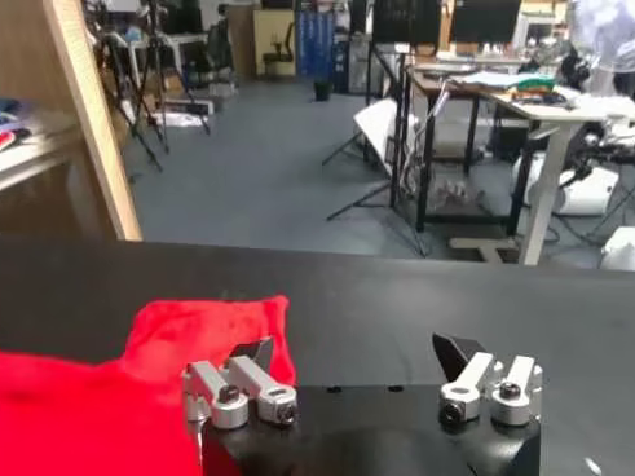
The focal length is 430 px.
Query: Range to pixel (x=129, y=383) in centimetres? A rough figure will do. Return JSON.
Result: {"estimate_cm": 33}
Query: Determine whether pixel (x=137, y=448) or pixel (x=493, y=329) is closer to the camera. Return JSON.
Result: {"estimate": "pixel (x=137, y=448)"}
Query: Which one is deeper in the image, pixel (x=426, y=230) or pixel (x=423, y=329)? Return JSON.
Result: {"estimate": "pixel (x=426, y=230)"}
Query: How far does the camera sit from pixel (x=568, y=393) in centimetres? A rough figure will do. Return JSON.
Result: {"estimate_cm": 32}
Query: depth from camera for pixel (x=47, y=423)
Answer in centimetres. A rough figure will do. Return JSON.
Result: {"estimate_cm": 30}
